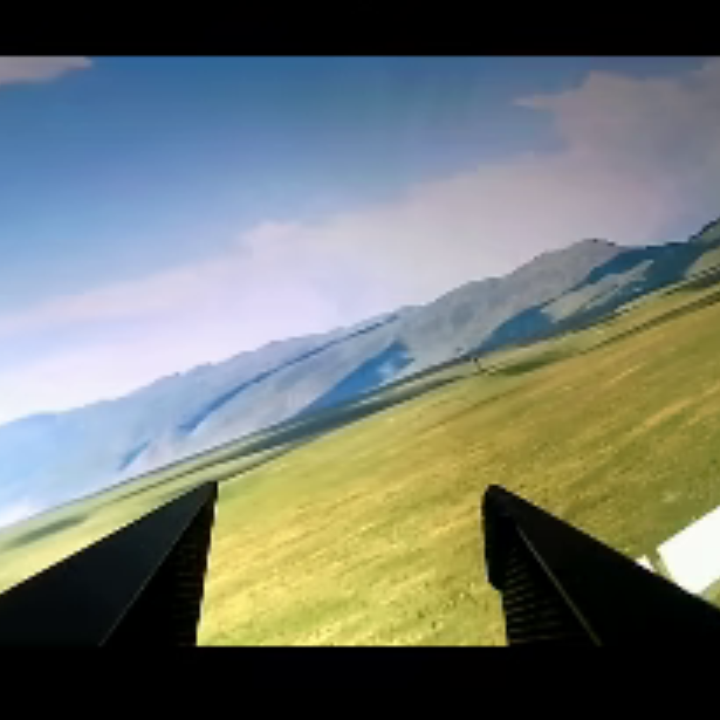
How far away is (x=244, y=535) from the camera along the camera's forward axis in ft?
1.836

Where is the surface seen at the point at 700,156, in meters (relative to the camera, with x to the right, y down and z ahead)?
(0.356, -0.213, 0.893)

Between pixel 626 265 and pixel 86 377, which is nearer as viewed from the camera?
pixel 86 377

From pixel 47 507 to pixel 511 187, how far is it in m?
0.495

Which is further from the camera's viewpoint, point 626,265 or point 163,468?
point 626,265

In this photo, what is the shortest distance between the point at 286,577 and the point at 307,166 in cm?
35.1

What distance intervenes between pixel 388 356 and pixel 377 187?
164 millimetres

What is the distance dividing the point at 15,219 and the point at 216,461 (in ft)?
0.757

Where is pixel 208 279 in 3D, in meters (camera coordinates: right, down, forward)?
(-0.115, -0.062, 0.642)

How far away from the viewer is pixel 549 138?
0.832 metres

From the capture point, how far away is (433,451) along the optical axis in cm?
63.8

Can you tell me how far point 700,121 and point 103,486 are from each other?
734 millimetres

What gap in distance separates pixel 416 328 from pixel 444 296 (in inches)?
1.72

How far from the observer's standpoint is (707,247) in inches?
33.03

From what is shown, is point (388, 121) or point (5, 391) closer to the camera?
point (5, 391)

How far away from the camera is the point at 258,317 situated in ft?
2.105

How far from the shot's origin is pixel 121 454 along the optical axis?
0.561m

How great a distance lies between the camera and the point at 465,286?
2.365 feet

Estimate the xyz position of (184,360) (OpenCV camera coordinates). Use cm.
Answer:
(-12.7, 0.0, 60.7)

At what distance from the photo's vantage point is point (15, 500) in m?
0.527

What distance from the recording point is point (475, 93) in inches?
32.59
